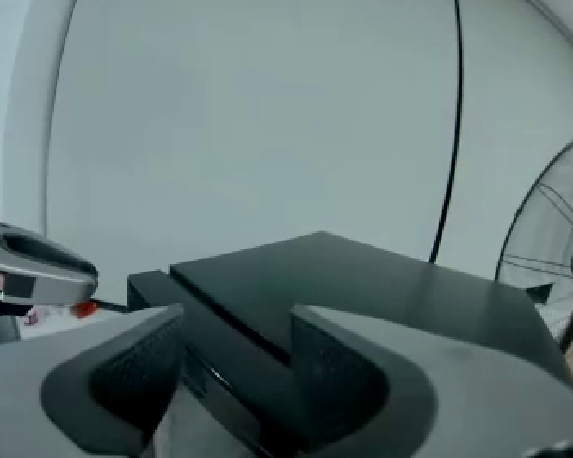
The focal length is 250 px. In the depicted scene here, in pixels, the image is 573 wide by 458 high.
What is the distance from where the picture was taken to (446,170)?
3.456 feet

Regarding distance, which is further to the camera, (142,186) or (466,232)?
(466,232)

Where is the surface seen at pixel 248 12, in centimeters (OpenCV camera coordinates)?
(-10.7, -79.3, 69.6)

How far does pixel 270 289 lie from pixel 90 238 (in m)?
0.931

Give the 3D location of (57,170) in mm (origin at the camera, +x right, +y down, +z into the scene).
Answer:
(-882, -202, 694)

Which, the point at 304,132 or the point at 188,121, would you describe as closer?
the point at 188,121

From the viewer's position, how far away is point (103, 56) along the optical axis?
61.7 centimetres

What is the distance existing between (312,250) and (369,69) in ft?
2.787

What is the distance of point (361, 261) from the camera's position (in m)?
0.384

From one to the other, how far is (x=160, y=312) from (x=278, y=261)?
235mm

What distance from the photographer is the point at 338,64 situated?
2.704 feet

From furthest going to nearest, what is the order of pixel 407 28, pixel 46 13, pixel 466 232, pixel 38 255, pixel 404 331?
pixel 466 232 > pixel 407 28 > pixel 46 13 > pixel 38 255 > pixel 404 331

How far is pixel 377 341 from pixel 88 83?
43.06 inches

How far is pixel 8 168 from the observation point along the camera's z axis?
50.4 centimetres

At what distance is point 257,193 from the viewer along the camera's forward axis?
0.894 meters

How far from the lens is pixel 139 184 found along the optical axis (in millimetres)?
790

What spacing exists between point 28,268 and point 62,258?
6.6cm

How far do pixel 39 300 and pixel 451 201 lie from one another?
1.376 meters

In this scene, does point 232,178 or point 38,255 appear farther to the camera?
point 232,178

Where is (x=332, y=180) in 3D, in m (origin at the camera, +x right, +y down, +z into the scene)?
(0.178, -0.184, 0.943)

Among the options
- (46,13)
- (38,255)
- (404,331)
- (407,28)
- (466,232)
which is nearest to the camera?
(404,331)

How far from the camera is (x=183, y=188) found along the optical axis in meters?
0.829

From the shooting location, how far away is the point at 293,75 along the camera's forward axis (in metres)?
0.801
